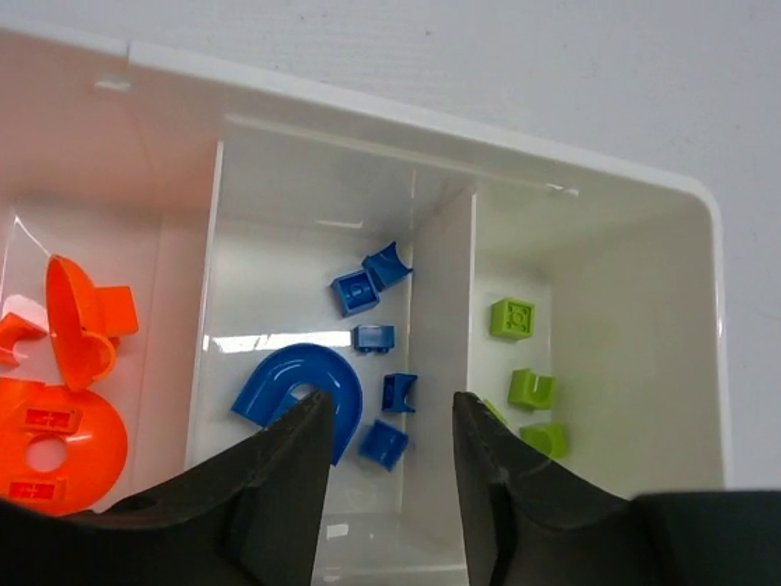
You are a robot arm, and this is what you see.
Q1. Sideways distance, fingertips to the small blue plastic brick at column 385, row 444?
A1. 0.9 centimetres to the left

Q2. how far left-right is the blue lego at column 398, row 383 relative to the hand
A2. 0.4 centimetres to the left

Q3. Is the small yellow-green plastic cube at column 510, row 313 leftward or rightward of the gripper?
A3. Right

